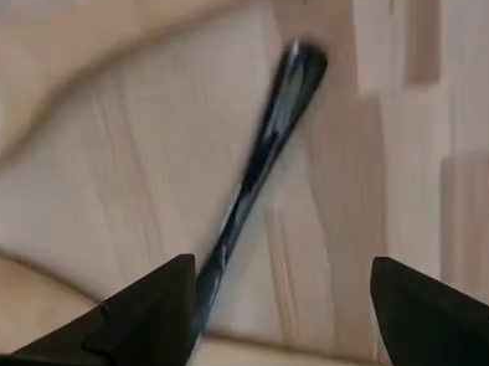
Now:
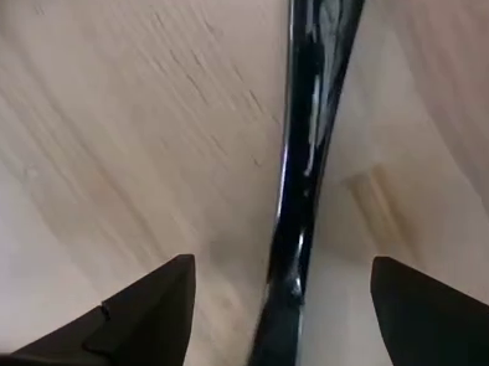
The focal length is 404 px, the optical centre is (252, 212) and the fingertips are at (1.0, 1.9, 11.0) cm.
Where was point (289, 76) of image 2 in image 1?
[254, 155]
